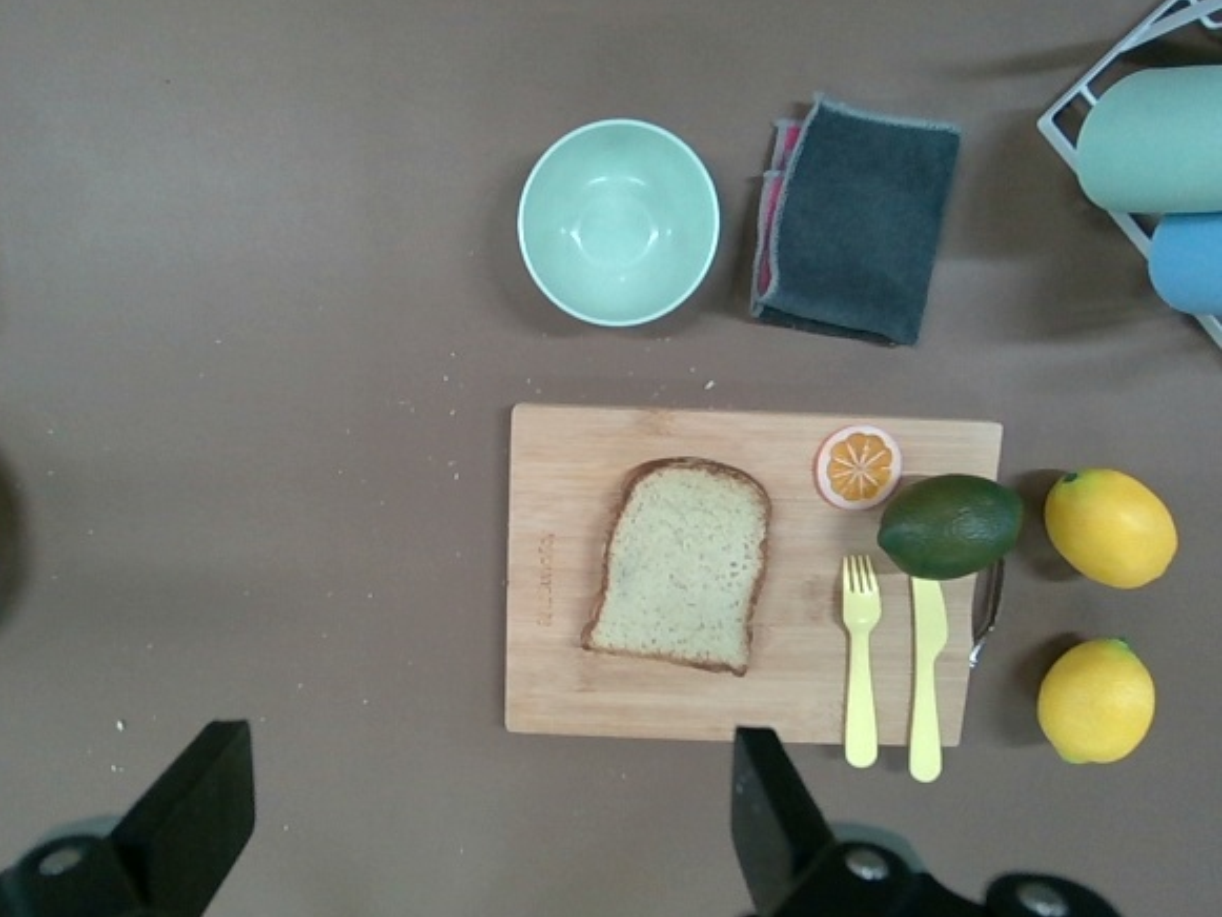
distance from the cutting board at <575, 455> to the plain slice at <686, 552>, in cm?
9.9
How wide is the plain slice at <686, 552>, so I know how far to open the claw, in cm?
10.7
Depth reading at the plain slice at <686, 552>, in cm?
54.4
